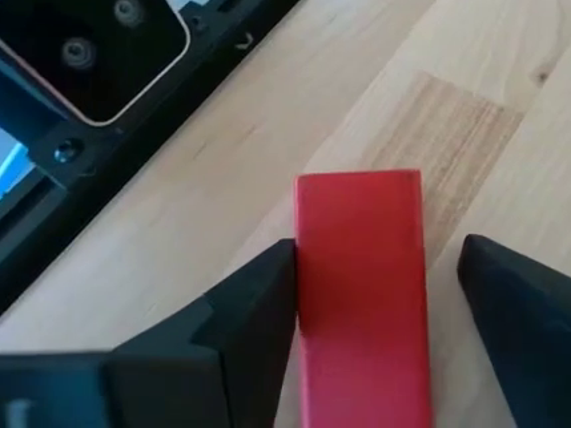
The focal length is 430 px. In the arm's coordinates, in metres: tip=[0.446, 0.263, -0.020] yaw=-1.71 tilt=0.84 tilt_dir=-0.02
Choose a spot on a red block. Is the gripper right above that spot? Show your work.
Red block: pixel (362, 287)
Going straight down, the gripper lands at: (392, 259)
Offset right in the image ≈ -0.007 m
Offset up in the image ≈ -0.010 m
Image right, in the arm's axes = (cos(yaw), sin(yaw)) = (cos(-1.71), sin(-1.71)) = (-0.139, -0.990)
Image up, in the arm's axes = (-sin(yaw), cos(yaw)) = (0.990, -0.139)
Move = offset right × image right + offset up × image up = -0.007 × (-0.139, -0.990) + (-0.010) × (0.990, -0.139) = (-0.009, 0.008) m
Target = tip + move = (0.446, 0.263) + (-0.009, 0.008) = (0.437, 0.271) m
Distance to move = √((-0.009)² + 0.008²) = 0.012 m
Lined up (within 0.02 m)? 0.012 < 0.02, so yes
